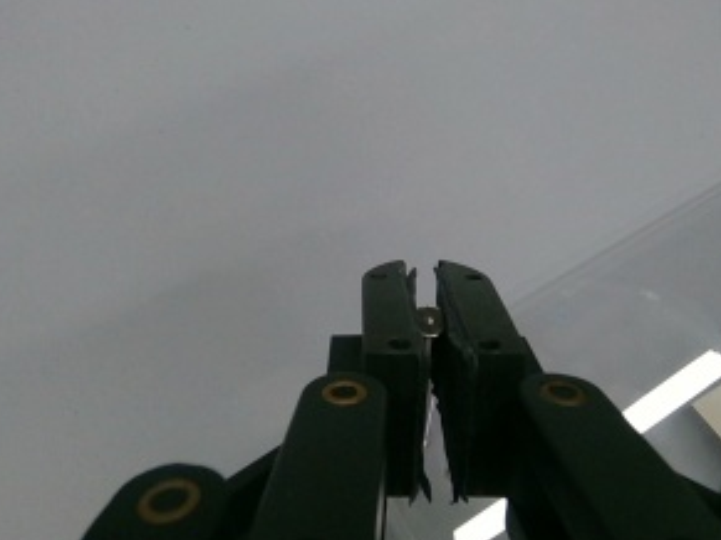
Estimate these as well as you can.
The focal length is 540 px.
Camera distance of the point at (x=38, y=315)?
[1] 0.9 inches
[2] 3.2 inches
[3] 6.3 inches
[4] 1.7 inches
[3]
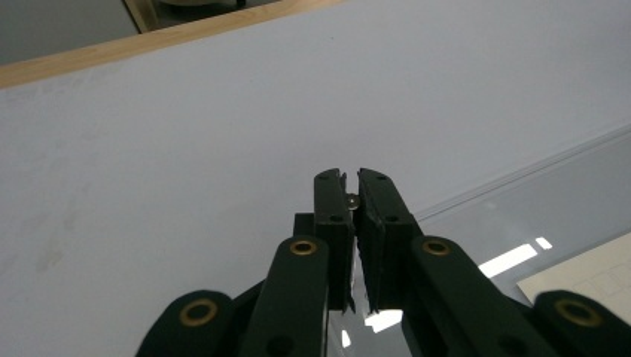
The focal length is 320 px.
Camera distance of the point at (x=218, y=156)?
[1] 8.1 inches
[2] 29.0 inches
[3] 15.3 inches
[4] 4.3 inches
[1]
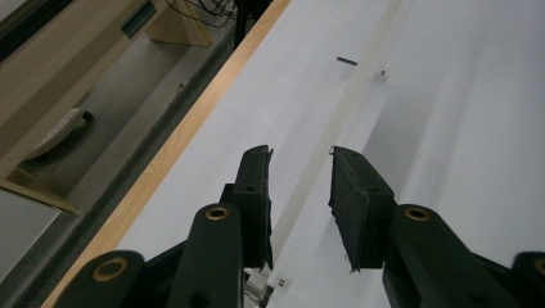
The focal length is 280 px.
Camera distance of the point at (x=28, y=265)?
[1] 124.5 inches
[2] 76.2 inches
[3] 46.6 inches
[3]
